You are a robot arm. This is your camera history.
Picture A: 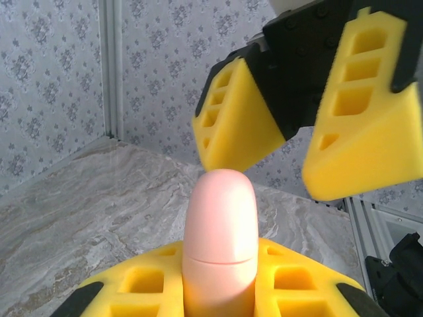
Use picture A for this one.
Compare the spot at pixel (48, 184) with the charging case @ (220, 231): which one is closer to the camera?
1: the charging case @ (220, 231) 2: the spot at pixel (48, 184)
1
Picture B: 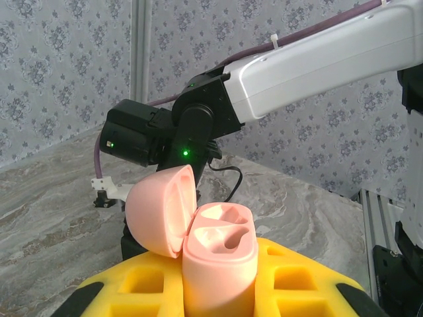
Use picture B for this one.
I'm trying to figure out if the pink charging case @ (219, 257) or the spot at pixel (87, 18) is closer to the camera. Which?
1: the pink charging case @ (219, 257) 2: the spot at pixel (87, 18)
1
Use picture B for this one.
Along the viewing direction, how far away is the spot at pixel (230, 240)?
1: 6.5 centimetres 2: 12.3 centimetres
1
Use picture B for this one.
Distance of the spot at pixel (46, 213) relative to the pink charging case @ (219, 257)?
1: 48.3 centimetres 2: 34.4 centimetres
1
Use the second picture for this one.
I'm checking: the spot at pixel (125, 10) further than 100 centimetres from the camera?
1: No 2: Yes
1
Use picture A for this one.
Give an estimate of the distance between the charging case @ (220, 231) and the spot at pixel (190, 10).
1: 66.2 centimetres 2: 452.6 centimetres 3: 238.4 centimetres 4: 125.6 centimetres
1
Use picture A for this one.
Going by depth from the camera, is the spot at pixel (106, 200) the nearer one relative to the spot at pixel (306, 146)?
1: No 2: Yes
2
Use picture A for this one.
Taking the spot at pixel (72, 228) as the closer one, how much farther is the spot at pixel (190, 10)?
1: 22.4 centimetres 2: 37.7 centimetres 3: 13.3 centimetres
3
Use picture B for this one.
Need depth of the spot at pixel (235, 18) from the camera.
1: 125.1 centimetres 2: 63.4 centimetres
2
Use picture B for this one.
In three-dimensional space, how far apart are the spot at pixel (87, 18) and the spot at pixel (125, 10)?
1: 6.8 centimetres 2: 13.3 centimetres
2
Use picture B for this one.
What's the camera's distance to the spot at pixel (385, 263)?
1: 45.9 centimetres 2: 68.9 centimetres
1
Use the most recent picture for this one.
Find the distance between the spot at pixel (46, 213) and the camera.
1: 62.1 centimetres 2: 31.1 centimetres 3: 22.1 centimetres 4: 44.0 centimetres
4
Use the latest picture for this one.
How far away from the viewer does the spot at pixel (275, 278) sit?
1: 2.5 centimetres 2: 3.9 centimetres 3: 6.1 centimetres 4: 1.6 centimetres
3
